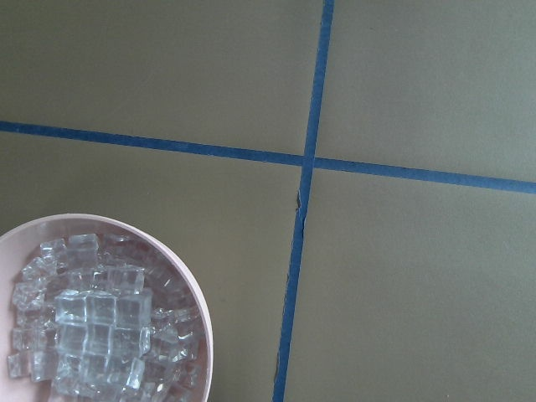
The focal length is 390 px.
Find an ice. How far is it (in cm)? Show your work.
Pixel: (19, 363)
Edge pixels: (19, 352), (21, 376)
Size in the image = sqrt((21 - 19)^2 + (376 - 352)^2) = 24 px
Actual size ≈ 2.0 cm
Distance = focal length * actual size / size in the image = 390 * 2.0 / 24 = 32.5 cm
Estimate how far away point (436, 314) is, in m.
0.356
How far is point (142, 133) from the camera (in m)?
0.378
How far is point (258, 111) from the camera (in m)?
0.372
